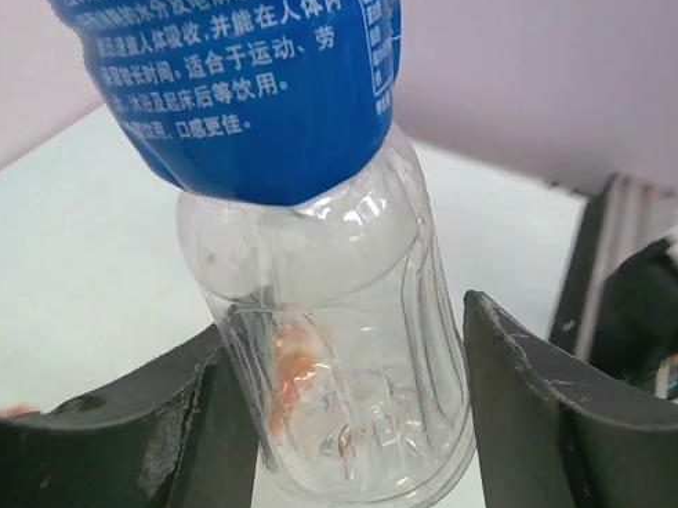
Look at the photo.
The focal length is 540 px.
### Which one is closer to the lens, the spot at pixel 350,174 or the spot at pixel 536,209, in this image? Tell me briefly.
The spot at pixel 350,174 is the nearer one.

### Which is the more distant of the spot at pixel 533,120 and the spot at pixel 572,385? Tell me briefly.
the spot at pixel 533,120

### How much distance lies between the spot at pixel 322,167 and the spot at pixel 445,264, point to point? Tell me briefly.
Roughly 56.5 cm.

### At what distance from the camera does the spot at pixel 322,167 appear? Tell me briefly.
Around 7.9 cm.

